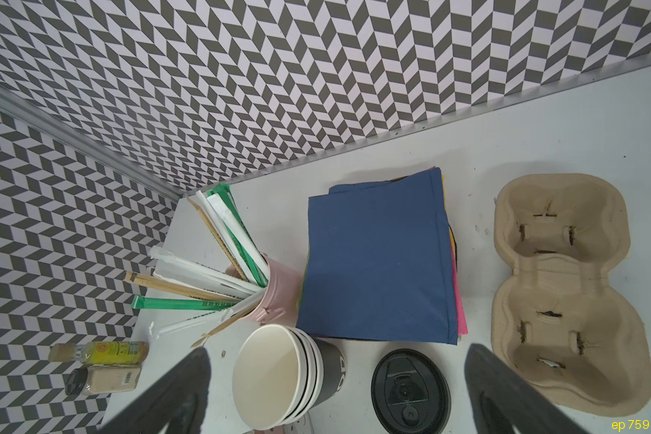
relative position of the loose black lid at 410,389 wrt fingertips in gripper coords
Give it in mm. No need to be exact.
101 millimeters to the right / 197 millimeters down / 106 millimeters forward

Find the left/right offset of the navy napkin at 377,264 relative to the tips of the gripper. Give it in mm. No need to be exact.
78 millimeters to the right

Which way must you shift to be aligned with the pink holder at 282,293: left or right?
Left

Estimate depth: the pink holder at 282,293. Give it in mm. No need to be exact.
~362 millimeters

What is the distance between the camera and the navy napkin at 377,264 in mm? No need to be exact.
~330 millimeters

